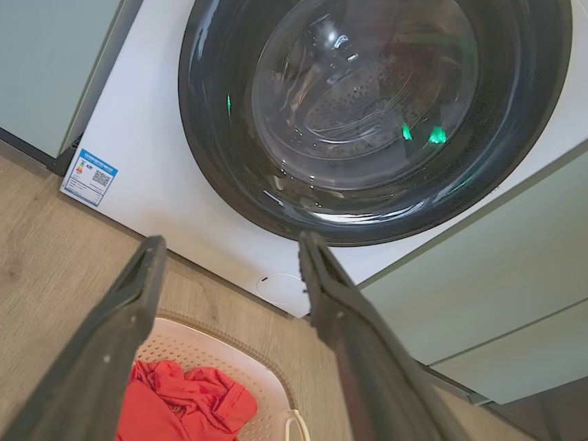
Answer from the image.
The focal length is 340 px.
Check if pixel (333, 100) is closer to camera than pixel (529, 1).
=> No
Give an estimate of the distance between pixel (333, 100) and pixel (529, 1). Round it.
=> 24 centimetres
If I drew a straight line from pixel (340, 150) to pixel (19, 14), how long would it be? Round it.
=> 50 centimetres
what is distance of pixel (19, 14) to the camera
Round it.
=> 38 centimetres
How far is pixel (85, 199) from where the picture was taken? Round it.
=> 58 centimetres
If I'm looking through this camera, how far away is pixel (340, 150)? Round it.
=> 55 centimetres
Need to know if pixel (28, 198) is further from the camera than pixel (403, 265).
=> No
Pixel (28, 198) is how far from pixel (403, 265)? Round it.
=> 74 centimetres
